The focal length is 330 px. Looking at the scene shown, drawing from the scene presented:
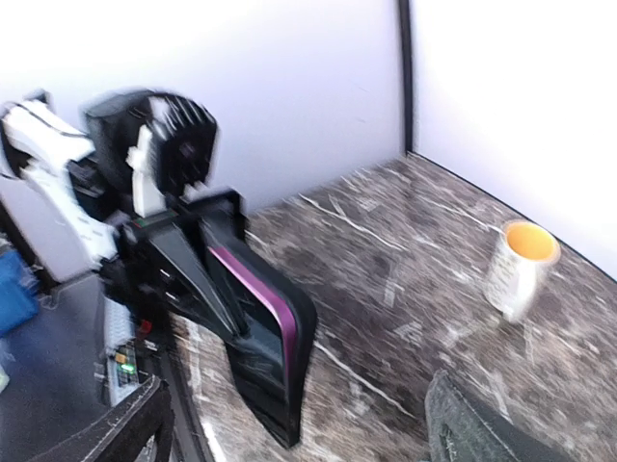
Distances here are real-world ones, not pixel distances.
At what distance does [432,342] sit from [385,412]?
125 millimetres

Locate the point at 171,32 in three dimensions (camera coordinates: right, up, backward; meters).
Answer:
(-0.239, 0.372, -0.506)

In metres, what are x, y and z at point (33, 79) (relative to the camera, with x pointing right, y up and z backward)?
(-0.482, 0.276, -0.418)

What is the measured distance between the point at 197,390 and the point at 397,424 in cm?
27.5

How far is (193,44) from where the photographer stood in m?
0.538

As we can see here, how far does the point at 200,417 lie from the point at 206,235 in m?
0.322

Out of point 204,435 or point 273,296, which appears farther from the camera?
point 204,435

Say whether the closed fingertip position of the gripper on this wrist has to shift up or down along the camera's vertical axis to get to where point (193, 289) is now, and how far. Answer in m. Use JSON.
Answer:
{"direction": "up", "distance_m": 0.019}

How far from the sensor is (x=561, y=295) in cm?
42.7

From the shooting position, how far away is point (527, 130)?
0.534 meters

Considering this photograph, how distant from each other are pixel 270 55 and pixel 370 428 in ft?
2.233

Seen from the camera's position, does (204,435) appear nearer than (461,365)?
Yes

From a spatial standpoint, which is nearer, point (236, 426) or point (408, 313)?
point (236, 426)

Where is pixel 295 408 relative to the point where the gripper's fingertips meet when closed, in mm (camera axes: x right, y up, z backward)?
(-3, -49, -78)

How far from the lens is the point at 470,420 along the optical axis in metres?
0.065

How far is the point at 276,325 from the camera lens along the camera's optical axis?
0.461 ft

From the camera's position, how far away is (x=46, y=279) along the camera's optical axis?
0.606 metres

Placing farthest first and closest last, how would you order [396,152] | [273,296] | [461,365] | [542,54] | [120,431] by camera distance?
1. [396,152]
2. [542,54]
3. [461,365]
4. [273,296]
5. [120,431]

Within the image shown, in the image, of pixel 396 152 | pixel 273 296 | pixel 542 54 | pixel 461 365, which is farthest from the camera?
pixel 396 152

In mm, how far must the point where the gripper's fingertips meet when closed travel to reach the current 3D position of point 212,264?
103

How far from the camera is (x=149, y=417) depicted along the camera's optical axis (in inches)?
2.90

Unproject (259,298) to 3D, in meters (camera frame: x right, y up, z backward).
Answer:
(-0.017, -0.029, -0.142)

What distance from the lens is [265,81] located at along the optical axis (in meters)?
0.644

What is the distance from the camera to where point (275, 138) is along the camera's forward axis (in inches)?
28.54

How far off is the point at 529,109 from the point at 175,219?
65.5 centimetres

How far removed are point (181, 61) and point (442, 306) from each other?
0.631 meters

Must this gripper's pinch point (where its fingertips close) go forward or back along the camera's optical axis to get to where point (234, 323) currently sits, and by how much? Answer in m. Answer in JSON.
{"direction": "forward", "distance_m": 0.077}
